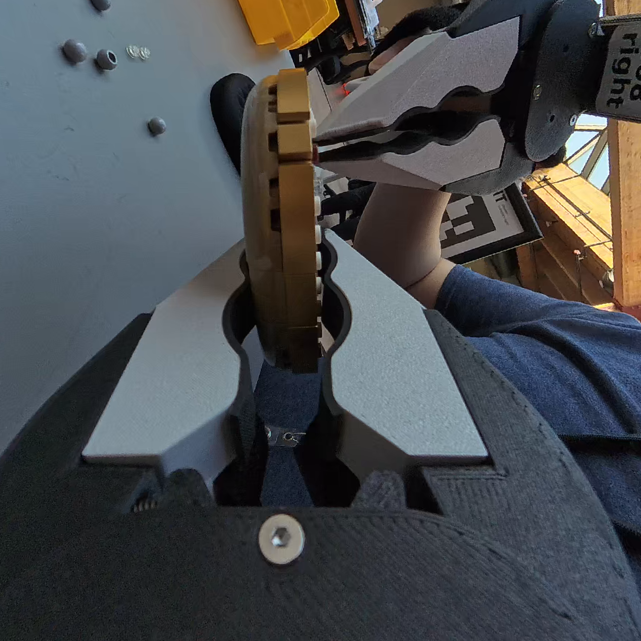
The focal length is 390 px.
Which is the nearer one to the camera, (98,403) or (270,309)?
(98,403)

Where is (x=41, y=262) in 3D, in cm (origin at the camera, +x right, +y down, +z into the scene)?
(-10.8, -2.4, 14.0)

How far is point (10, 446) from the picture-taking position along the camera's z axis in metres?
0.065

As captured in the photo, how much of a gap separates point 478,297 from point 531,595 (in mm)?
394

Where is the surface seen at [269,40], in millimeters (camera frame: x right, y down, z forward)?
(-65, -367, 451)

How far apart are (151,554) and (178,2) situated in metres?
0.388

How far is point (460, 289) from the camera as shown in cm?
42.5

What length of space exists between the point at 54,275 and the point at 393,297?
0.433 feet

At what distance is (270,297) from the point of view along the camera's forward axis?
95 millimetres

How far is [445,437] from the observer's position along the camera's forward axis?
0.072 meters

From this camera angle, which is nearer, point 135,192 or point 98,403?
point 98,403

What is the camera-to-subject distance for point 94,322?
0.160m

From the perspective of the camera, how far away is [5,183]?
13.0 cm

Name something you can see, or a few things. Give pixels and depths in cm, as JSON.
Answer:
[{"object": "round gold Lego build", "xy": [293, 208], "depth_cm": 8.5}]

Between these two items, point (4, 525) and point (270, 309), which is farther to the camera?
point (270, 309)

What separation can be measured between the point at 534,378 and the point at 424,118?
7.96 inches

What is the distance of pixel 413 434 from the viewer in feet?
0.234

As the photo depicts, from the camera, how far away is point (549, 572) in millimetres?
57
